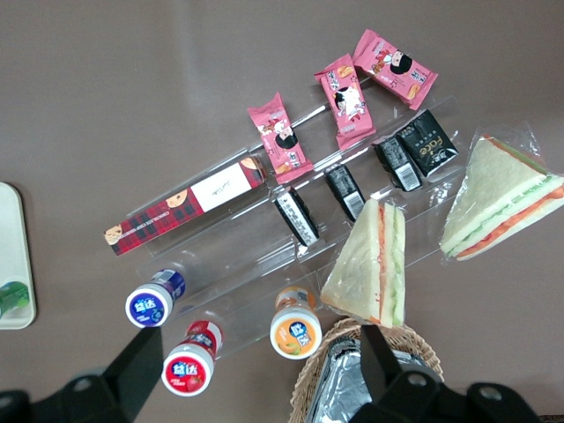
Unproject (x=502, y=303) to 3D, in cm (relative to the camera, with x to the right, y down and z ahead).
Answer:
(38.1, 16.1, 59.1)

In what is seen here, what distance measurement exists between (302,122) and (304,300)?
0.958 feet

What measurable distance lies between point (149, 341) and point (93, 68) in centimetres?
57.3

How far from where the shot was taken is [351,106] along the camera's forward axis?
484mm

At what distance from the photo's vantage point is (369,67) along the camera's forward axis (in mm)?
475

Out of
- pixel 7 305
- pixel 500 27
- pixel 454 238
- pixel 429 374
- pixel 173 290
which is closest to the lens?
pixel 429 374

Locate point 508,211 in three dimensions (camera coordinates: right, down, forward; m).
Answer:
(0.227, 0.000, 0.342)

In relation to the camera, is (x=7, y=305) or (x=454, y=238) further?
(x=7, y=305)

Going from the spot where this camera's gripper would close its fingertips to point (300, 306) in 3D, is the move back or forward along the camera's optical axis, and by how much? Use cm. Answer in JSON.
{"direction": "forward", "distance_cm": 22.3}

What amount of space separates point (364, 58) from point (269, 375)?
0.557m

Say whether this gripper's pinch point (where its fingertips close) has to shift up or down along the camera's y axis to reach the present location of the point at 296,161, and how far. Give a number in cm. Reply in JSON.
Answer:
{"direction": "up", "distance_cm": 12.7}

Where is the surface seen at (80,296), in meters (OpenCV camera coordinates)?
(-0.371, 0.153, 0.609)

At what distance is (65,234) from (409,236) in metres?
0.597

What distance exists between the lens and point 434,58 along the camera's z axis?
533mm

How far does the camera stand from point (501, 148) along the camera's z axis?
36.3 centimetres

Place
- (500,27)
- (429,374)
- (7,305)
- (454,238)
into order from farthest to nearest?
1. (7,305)
2. (500,27)
3. (454,238)
4. (429,374)

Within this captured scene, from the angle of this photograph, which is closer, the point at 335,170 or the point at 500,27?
the point at 335,170

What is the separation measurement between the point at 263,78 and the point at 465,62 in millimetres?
321

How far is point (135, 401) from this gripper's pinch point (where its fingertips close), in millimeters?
59

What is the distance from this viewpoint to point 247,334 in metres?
0.605

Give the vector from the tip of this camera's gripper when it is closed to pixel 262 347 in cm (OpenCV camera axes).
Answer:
(-3.3, 19.3, 46.0)

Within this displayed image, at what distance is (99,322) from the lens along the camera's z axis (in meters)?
0.616

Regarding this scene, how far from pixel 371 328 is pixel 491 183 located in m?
0.299

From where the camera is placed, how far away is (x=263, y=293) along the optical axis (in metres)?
0.592

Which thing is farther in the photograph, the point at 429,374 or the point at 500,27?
the point at 500,27

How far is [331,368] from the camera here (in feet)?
1.759

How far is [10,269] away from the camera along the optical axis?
60.1cm
